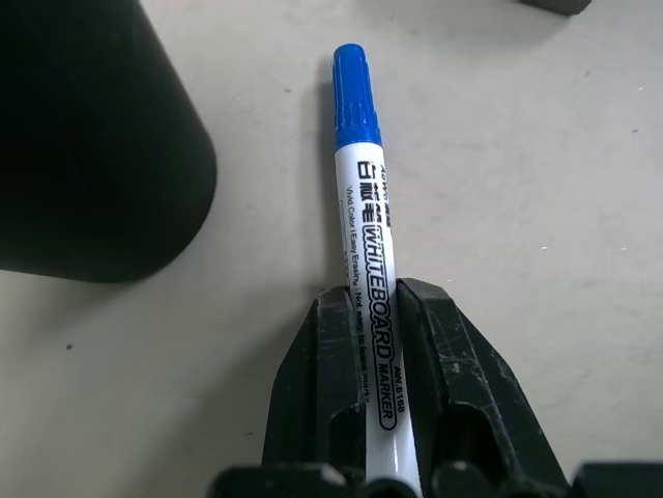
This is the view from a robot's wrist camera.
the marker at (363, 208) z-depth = 10.2 cm.
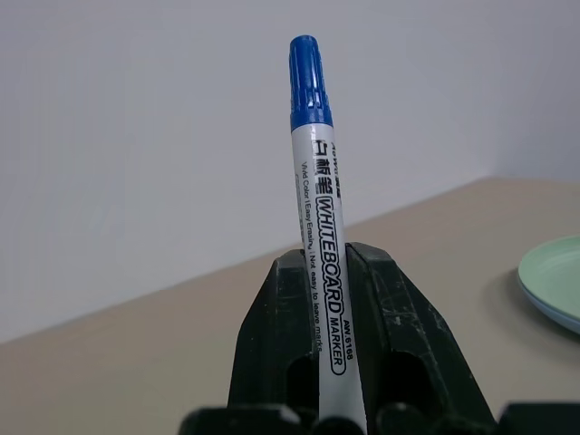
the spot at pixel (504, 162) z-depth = 83.2 cm.
